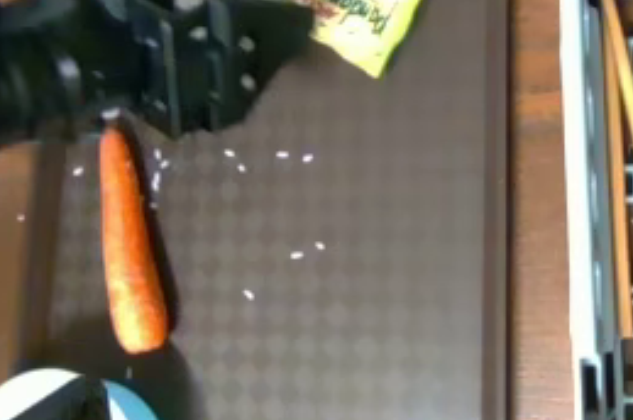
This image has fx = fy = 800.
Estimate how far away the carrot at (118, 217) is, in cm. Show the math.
Actual span ≈ 13.4 cm
Endpoints: (102, 134), (145, 349)
Span in pixels = √((145 - 102)² + (349 - 134)²) = 219 px
Distance from the camera = focal length · actual span / span in pixels = 800 · 13.4 / 219 = 48.9 cm
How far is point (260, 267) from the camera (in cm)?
45.9
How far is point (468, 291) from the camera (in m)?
0.427
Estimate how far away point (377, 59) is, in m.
0.459
